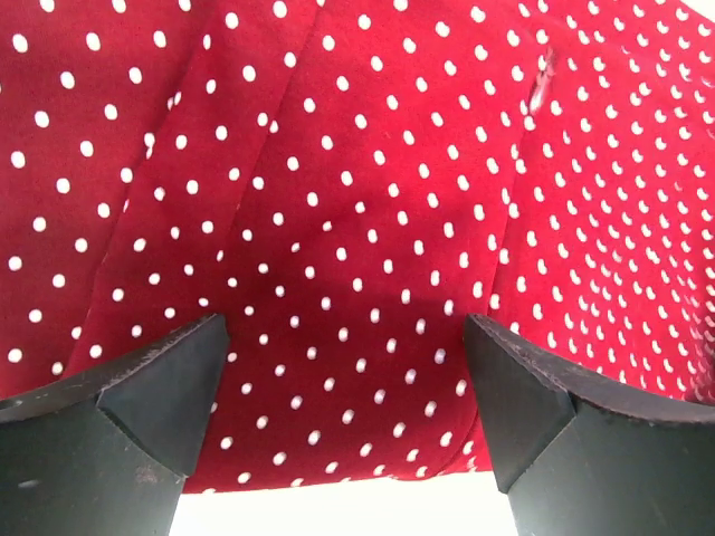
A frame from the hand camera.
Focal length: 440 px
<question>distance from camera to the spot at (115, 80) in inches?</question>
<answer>That's 4.8 inches.</answer>
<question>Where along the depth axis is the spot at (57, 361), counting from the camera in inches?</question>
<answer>About 5.0 inches from the camera.</answer>
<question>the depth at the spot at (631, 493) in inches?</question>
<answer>Close to 2.5 inches.</answer>
